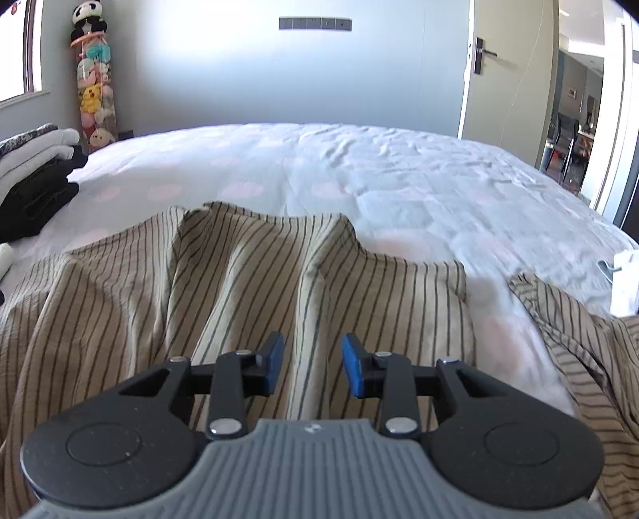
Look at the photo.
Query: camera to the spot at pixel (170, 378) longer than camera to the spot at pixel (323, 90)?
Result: No
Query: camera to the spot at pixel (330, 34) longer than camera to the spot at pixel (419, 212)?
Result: Yes
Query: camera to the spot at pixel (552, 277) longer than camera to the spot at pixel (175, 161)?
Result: No
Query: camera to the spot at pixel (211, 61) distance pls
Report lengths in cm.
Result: It's about 144.7cm away.
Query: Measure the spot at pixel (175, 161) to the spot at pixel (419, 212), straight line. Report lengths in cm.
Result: Roughly 55.8cm in a straight line.
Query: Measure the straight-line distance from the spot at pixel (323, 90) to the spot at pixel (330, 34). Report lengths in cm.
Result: 38.0cm or so.
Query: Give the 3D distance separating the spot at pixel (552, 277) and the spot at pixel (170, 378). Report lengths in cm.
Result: The distance is about 43.8cm.
